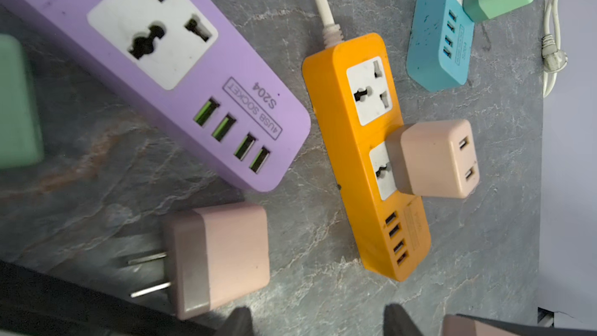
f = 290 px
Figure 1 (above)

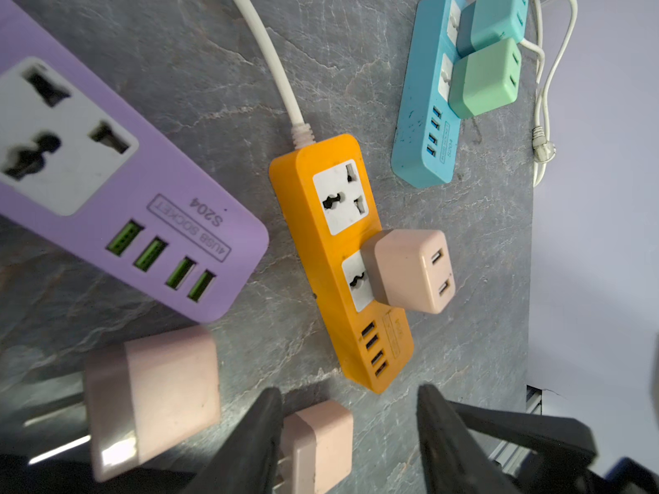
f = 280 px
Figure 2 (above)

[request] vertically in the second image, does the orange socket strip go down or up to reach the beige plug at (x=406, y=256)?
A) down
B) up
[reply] B)
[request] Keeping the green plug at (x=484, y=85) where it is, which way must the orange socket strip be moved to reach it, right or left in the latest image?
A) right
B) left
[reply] A)
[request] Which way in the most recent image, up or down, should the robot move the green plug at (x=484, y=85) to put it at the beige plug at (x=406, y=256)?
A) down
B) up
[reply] A)
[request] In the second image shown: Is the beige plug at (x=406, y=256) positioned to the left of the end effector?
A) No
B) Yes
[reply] A)
